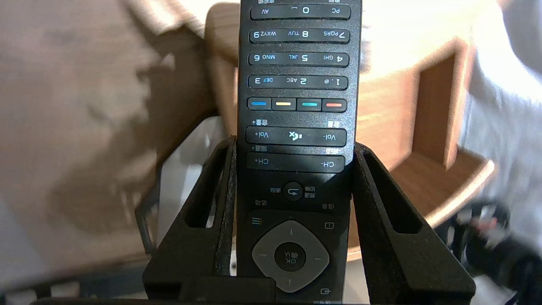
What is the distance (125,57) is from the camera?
29.05 inches

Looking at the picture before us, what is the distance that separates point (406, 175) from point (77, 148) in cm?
85.0

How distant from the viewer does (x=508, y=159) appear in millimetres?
528

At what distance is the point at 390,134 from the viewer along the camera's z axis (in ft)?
1.28

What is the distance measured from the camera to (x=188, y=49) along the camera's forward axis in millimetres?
769

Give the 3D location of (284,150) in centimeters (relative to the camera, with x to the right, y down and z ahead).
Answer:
(0.5, -0.1, 9.8)

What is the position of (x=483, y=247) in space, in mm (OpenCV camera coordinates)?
(339, 149, 437)

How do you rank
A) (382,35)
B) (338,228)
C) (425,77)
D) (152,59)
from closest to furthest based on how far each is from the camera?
1. (338,228)
2. (382,35)
3. (425,77)
4. (152,59)

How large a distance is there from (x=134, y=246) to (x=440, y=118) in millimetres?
974

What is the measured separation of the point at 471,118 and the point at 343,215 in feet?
2.06

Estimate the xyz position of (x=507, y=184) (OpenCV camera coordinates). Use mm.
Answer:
(465, 61, 540)

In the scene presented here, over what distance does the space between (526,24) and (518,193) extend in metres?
0.30

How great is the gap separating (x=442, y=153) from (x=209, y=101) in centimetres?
64.1

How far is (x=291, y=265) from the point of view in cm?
9.7

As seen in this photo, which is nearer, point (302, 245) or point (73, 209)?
point (302, 245)

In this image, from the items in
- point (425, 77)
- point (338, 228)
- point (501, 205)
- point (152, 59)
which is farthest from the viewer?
point (152, 59)

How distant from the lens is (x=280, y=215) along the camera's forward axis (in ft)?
0.32

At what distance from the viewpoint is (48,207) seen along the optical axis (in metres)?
0.82

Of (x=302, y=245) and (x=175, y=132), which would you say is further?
(x=175, y=132)

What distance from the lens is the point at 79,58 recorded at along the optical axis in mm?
715

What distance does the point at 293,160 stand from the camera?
0.10 m

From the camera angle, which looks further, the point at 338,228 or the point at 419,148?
the point at 419,148

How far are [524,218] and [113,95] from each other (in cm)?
99.4
